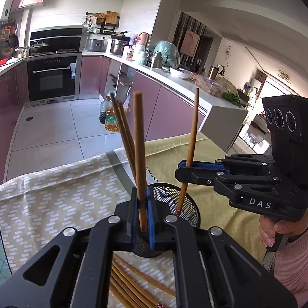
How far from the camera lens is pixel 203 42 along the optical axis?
3107 millimetres

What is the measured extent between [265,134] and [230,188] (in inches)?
197.68

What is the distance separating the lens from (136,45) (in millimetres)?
1365

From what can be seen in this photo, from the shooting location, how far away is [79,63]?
1.588 m

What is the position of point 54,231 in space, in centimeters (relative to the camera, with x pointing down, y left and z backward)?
(12.5, 15.5, -16.9)

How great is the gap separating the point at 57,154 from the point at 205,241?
142.1 centimetres

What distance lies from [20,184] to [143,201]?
0.253 meters

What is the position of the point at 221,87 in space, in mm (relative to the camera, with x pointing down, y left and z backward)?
(-439, -463, -834)

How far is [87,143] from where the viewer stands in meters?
1.365

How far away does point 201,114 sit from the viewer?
71.0cm

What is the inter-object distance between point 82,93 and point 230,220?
2.400m

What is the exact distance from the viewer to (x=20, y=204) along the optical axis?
0.163 metres

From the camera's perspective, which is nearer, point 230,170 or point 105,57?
point 230,170

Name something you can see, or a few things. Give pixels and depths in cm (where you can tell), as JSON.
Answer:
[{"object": "white tiled floor", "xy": [50, 133], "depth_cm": 130.7}, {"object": "black mesh holder", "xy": [189, 209]}, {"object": "brown chopstick", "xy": [139, 152]}, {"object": "built-in black oven", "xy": [52, 78], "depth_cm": 149.3}, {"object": "patterned cloth", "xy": [58, 197], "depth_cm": 21.2}, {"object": "pink sleeve", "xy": [301, 263]}]

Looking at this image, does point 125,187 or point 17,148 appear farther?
point 17,148

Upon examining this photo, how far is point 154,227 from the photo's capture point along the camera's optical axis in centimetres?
7.4

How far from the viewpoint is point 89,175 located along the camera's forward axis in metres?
0.264

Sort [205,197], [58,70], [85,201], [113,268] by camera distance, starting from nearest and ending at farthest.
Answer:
1. [113,268]
2. [85,201]
3. [205,197]
4. [58,70]
